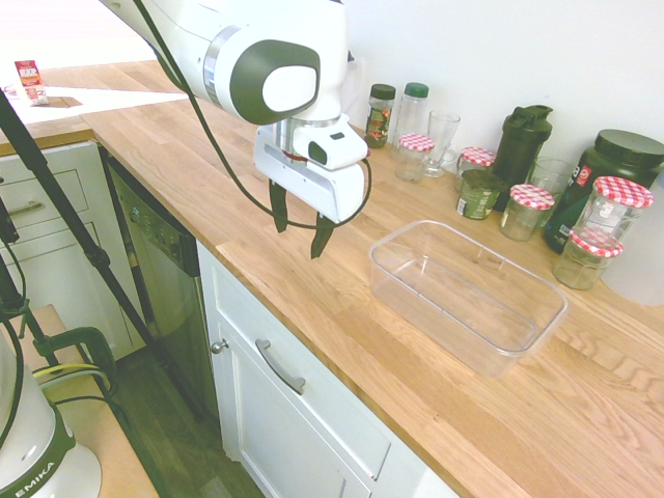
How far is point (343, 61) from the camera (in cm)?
47.4
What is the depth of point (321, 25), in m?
0.431
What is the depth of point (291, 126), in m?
0.501
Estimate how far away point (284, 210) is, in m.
0.656
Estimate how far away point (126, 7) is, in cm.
38.2
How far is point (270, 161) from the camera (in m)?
0.602
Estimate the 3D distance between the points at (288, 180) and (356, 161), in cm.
12.0
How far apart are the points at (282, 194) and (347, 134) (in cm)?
16.2
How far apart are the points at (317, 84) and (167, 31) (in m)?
0.165
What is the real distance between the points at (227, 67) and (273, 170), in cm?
21.8
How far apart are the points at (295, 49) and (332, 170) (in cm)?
14.6
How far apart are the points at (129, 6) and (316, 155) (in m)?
0.237
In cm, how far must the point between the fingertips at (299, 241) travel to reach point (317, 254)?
4.9
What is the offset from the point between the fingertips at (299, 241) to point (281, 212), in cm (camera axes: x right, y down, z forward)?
-2.8, -4.7, -0.5
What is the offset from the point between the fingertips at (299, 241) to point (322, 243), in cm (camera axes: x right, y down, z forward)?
3.8, 0.4, -4.6
